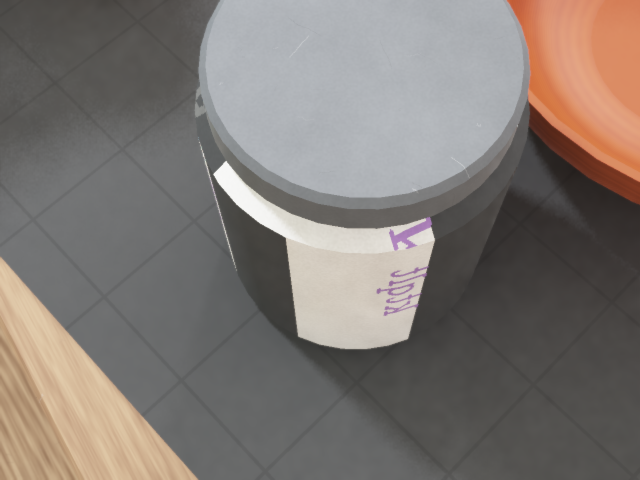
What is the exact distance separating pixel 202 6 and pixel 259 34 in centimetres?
15.1

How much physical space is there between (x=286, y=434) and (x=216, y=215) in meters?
0.09

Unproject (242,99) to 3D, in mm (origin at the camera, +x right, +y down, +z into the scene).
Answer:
(-19, -34, 209)

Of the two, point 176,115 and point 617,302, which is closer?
point 617,302

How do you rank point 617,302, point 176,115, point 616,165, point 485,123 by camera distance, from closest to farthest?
point 485,123, point 616,165, point 617,302, point 176,115

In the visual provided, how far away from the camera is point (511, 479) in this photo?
280 mm

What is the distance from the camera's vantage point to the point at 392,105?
208mm

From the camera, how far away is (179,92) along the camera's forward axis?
0.34 metres

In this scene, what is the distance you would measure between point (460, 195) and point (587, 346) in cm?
11.7

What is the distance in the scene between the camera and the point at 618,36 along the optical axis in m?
0.34

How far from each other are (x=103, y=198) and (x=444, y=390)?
0.469 feet

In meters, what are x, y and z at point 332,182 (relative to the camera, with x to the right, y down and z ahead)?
(0.003, -0.013, 0.200)

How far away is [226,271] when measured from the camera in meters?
0.31

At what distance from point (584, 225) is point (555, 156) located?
0.097ft

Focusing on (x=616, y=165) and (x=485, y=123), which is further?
(x=616, y=165)

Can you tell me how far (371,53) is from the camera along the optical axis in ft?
0.70

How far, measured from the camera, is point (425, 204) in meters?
0.20

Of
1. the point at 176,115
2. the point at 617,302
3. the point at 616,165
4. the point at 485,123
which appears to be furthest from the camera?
the point at 176,115

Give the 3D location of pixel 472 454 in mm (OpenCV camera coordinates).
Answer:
(50, 70, 283)

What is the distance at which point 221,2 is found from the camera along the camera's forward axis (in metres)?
0.22

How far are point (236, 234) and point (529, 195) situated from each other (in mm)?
126

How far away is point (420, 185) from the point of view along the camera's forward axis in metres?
0.20
